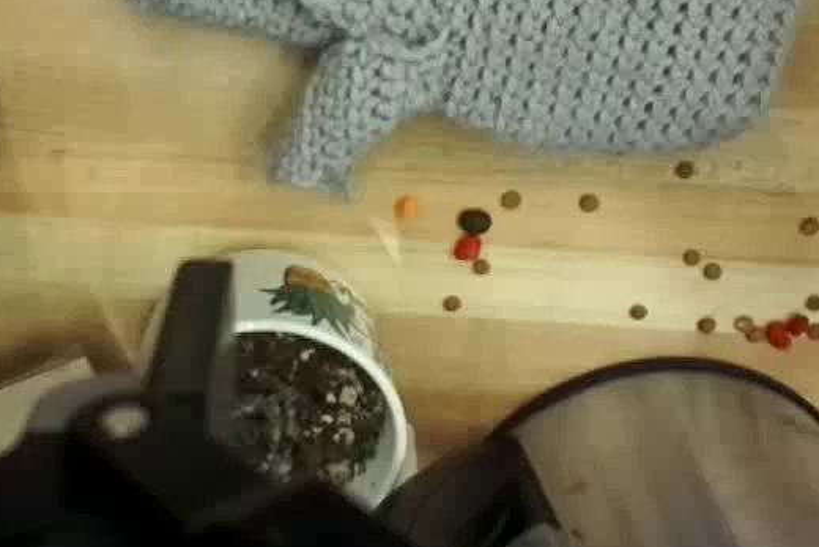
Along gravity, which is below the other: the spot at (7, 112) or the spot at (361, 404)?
It's the spot at (7, 112).
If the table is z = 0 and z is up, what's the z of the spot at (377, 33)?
Its height is 26mm.
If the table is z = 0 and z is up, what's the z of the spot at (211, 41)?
Its height is 0mm.
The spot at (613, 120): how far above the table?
It's 29mm up.
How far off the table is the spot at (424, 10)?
It's 24mm up.
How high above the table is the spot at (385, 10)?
Its height is 24mm.
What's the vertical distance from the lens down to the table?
The camera is at 334mm.
